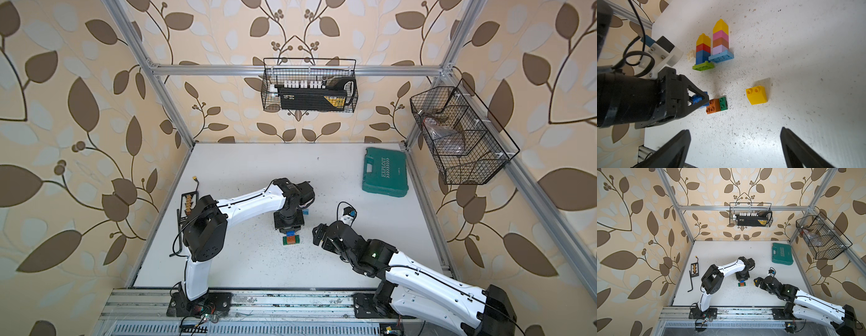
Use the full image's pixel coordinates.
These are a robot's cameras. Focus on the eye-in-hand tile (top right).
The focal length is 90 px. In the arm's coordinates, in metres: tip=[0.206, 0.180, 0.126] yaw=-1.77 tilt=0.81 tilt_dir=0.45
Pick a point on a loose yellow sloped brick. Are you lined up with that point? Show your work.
Loose yellow sloped brick: pixel (756, 95)
Spot straight below the gripper: (765, 116)
Error right in the image ~ -0.007 m
Error up in the image ~ 0.040 m
Image right, in the arm's axes = (cos(yaw), sin(yaw)) = (cos(-1.77), sin(-1.77)) = (-0.198, -0.980)
Image up, in the arm's axes = (-sin(yaw), cos(yaw)) = (0.980, -0.198)
Move = error right * image right + error up * image up = -0.007 * (-0.198, -0.980) + 0.040 * (0.980, -0.198) = (0.041, -0.001) m
Goal = tip + move = (0.206, 0.180) + (0.041, -0.001) = (0.247, 0.179) m
Distance to move = sqrt(0.041**2 + (-0.001)**2) = 0.041 m
Lined up (within 0.02 m)? 0.041 >= 0.02, so no
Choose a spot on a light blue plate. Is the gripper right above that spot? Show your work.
Light blue plate: pixel (721, 58)
Spot straight below the gripper: (765, 116)
Error right in the image ~ -0.105 m
Error up in the image ~ 0.134 m
Image right, in the arm's axes = (cos(yaw), sin(yaw)) = (cos(-1.77), sin(-1.77)) = (-0.198, -0.980)
Image up, in the arm's axes = (-sin(yaw), cos(yaw)) = (0.980, -0.198)
Move = error right * image right + error up * image up = -0.105 * (-0.198, -0.980) + 0.134 * (0.980, -0.198) = (0.152, 0.076) m
Goal = tip + move = (0.206, 0.180) + (0.152, 0.076) = (0.358, 0.256) m
Distance to move = sqrt(0.152**2 + 0.076**2) = 0.170 m
Lined up (within 0.02 m)? 0.170 >= 0.02, so no
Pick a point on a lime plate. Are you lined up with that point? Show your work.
Lime plate: pixel (703, 67)
Spot straight below the gripper: (765, 116)
Error right in the image ~ -0.178 m
Error up in the image ~ 0.121 m
Image right, in the arm's axes = (cos(yaw), sin(yaw)) = (cos(-1.77), sin(-1.77)) = (-0.198, -0.980)
Image up, in the arm's axes = (-sin(yaw), cos(yaw)) = (0.980, -0.198)
Move = error right * image right + error up * image up = -0.178 * (-0.198, -0.980) + 0.121 * (0.980, -0.198) = (0.154, 0.150) m
Goal = tip + move = (0.206, 0.180) + (0.154, 0.150) = (0.360, 0.330) m
Distance to move = sqrt(0.154**2 + 0.150**2) = 0.215 m
Lined up (within 0.02 m)? 0.215 >= 0.02, so no
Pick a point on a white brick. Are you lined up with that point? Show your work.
White brick: pixel (690, 56)
Spot straight below the gripper: (765, 116)
Error right in the image ~ -0.239 m
Error up in the image ~ 0.169 m
Image right, in the arm's axes = (cos(yaw), sin(yaw)) = (cos(-1.77), sin(-1.77)) = (-0.198, -0.980)
Image up, in the arm's axes = (-sin(yaw), cos(yaw)) = (0.980, -0.198)
Move = error right * image right + error up * image up = -0.239 * (-0.198, -0.980) + 0.169 * (0.980, -0.198) = (0.213, 0.201) m
Goal = tip + move = (0.206, 0.180) + (0.213, 0.201) = (0.419, 0.381) m
Distance to move = sqrt(0.213**2 + 0.201**2) = 0.293 m
Lined up (within 0.02 m)? 0.293 >= 0.02, so no
